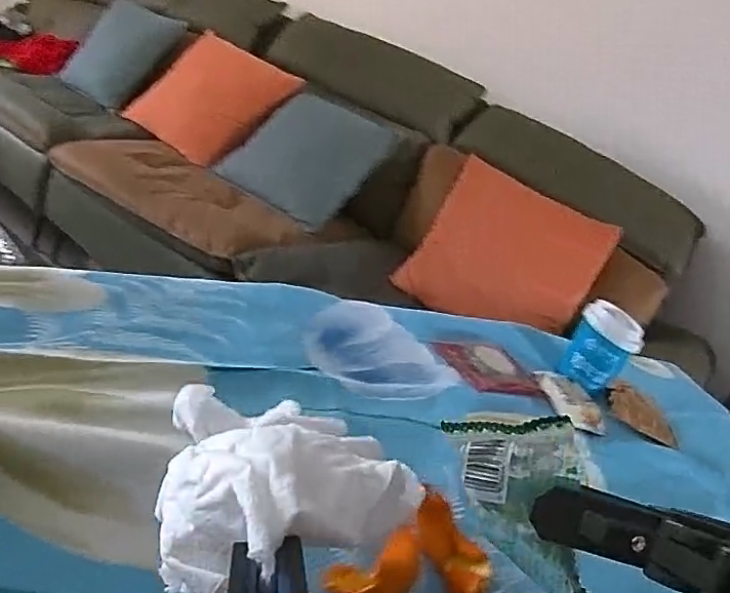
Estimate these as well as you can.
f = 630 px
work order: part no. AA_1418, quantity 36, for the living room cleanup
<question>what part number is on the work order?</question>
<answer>AA_1418</answer>
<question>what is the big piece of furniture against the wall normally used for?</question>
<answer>sitting or lounging on</answer>
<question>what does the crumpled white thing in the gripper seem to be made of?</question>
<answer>it looks like soft paper tissue or thin cloth.</answer>
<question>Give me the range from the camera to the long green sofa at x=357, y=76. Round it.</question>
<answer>189 cm</answer>
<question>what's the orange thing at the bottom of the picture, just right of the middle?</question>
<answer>a piece of orange peel</answer>
